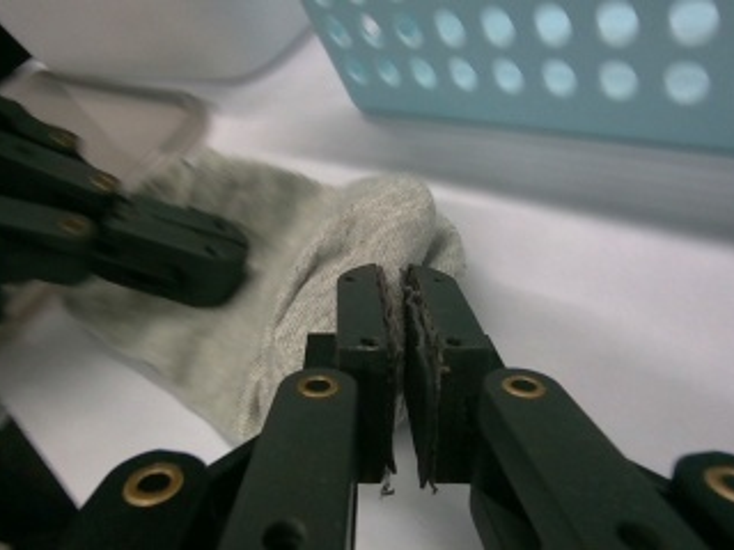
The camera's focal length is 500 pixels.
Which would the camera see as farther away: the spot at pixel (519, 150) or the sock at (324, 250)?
spot at pixel (519, 150)
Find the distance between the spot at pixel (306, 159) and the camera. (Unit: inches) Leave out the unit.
7.8
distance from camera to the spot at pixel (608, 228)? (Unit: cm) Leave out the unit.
12.8
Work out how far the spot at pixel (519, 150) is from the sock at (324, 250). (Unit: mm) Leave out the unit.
72
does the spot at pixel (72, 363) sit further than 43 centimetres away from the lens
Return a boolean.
False
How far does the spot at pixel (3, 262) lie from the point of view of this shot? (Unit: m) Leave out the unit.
0.130
